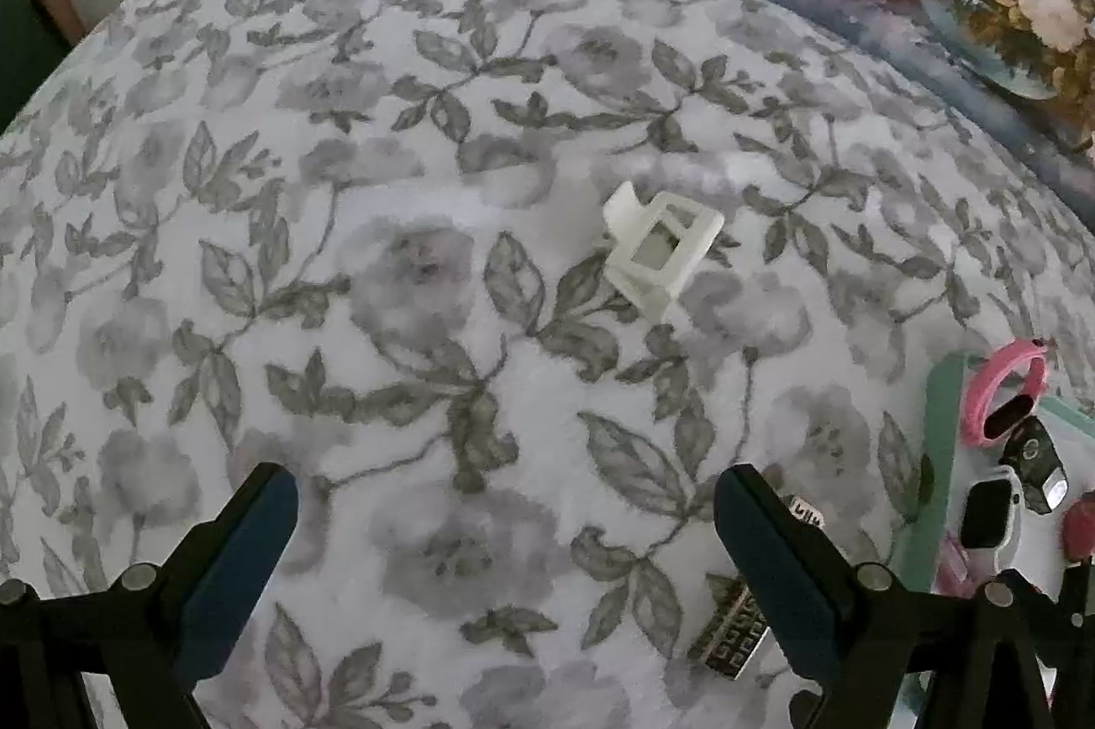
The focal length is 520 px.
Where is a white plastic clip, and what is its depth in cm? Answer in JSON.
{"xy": [665, 237], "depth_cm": 20.9}
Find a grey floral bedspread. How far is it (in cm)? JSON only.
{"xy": [296, 217], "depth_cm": 24.4}
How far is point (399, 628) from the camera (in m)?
0.176
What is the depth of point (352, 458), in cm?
20.2
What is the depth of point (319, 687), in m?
0.165
